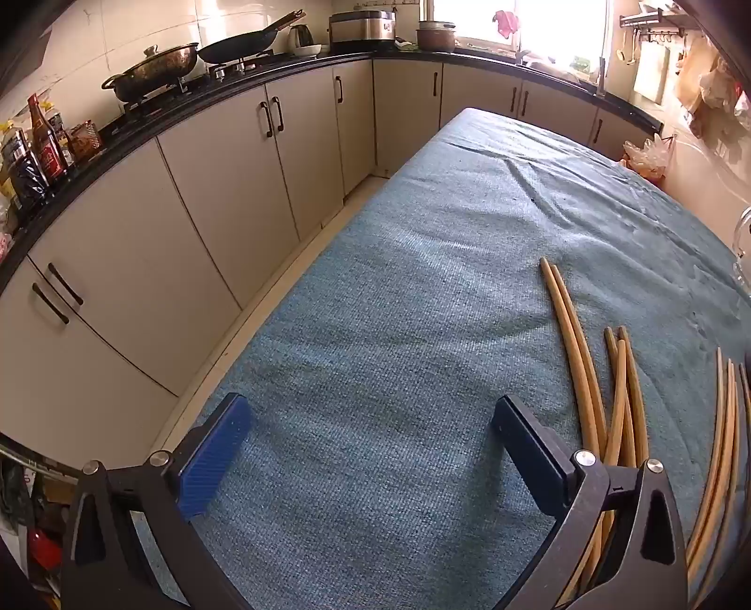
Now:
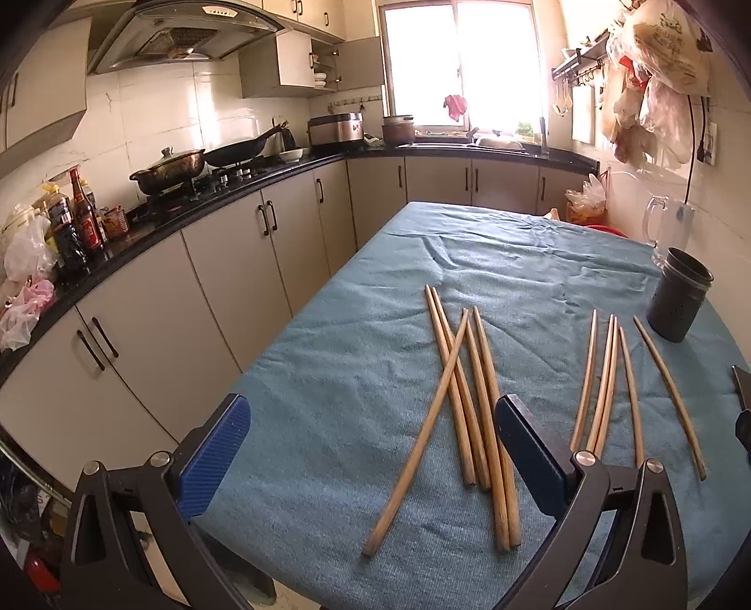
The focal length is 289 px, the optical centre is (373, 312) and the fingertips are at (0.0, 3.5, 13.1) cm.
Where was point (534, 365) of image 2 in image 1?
[678, 453]
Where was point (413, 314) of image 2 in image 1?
[530, 326]
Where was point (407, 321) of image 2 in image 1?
[521, 345]
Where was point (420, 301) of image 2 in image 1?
[537, 292]
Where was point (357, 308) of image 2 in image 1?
[422, 299]
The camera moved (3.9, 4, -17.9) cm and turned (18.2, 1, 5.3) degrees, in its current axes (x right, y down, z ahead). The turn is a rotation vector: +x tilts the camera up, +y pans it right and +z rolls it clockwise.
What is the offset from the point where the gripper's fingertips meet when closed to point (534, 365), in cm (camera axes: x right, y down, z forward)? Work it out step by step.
Same point in image 1: (678, 453)
Lens distortion: too large to triangulate
Depth ≈ 23.2 cm
Right of the camera ≈ 14.7 cm
Down from the camera ≈ 4.8 cm
Offset = (right, down, depth) - fingertips = (14.7, 4.8, 23.2) - (0.0, 3.5, 13.1) = (14.7, 1.3, 10.1) cm
Between the fingers? no
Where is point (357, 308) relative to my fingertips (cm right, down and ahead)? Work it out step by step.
Same point in image 1: (422, 299)
Lens distortion: small
Without the rotation = (422, 299) rotated by (-18.2, -1, -5.3) degrees = (421, 388)
Parallax in y = 388 - 308 = 80 px
Pixels from centre = 388 - 312 = 76 px
Depth = (focal length * move down - pixels from centre * move ahead) / parallax = (289 * 4 - 76 * (-17.9)) / 80 = (1156 - (-1360.4)) / 80 = 2516.4 / 80 = 31.5 cm
Right of the camera = (x - centre x) * depth / focal length = (357 - 373) * 31.5 / 289 = -1.7 cm
Down from the camera = (y - centre y) * depth / focal length = (308 - 312) * 31.5 / 289 = -0.4 cm
Offset = (right, down, depth) - fingertips = (-1.7, -0.4, 31.5) - (0.0, 3.5, 13.1) = (-1.7, -3.9, 18.4) cm
Between the fingers? no
